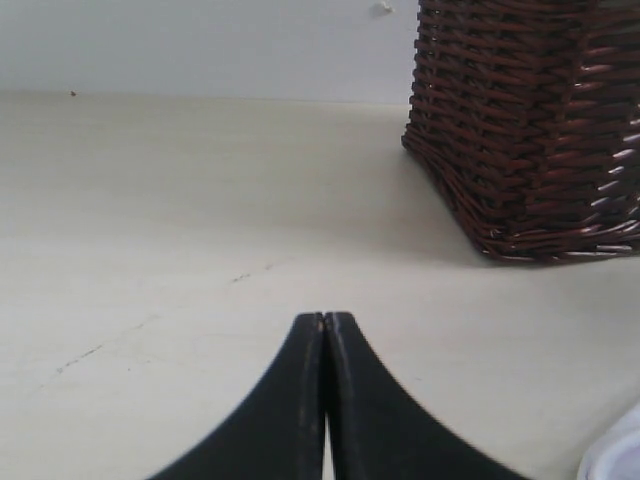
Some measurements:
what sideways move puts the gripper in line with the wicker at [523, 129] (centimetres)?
Right: 14.6 centimetres.
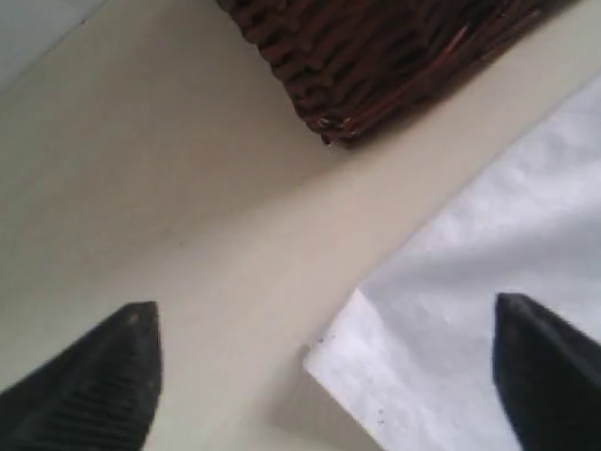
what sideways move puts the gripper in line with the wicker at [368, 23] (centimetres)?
Right: 1.9 centimetres.
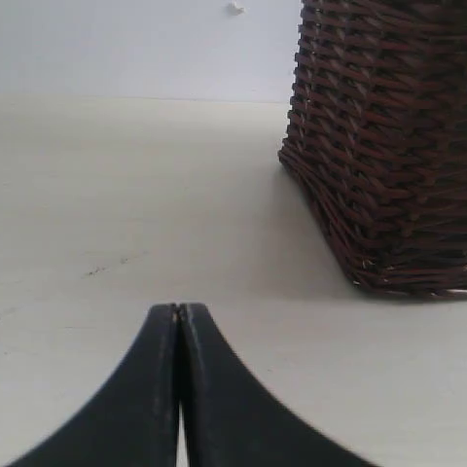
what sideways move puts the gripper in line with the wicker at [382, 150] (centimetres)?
Right: 15.1 centimetres.
